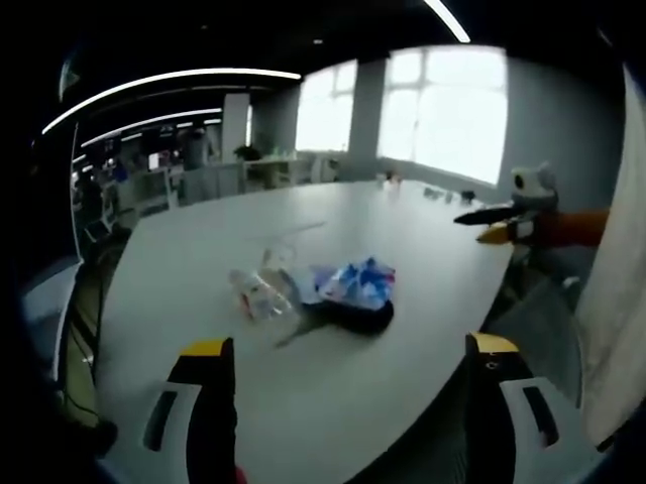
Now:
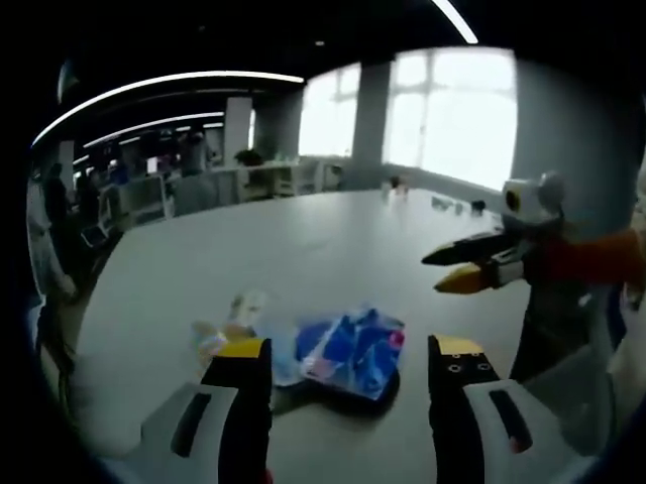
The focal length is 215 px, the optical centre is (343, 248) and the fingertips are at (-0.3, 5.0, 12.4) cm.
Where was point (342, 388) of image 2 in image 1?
[351, 304]
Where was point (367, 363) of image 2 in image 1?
[369, 292]
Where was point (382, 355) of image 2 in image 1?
[379, 288]
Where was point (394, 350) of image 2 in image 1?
[388, 285]
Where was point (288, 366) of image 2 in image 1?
[310, 292]
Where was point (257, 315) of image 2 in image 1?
[284, 262]
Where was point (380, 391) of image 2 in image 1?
[379, 307]
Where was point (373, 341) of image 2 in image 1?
[372, 280]
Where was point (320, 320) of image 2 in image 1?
[330, 269]
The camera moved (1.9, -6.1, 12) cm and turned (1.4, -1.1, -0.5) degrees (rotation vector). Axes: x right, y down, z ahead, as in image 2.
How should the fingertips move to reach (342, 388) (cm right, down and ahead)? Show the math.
In image 1: (351, 304)
Lens distortion: too large to triangulate
Depth ≈ 19.9 cm
Right of the camera ≈ -0.1 cm
Down from the camera ≈ 15.3 cm
From the fingertips = (right, down, depth) - fingertips = (-0.1, 15.3, 19.9) - (-0.3, 5.0, 12.4) = (0.2, 10.3, 7.5) cm
Would closing now pinch that exact spot? no
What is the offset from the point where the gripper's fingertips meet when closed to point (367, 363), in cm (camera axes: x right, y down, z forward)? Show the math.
In image 1: (369, 292)
Lens distortion: too large to triangulate
Depth ≈ 23.8 cm
Right of the camera ≈ 3.0 cm
Down from the camera ≈ 14.2 cm
From the fingertips = (right, down, depth) - fingertips = (3.0, 14.2, 23.8) - (-0.3, 5.0, 12.4) = (3.3, 9.2, 11.4) cm
Would closing now pinch that exact spot? no
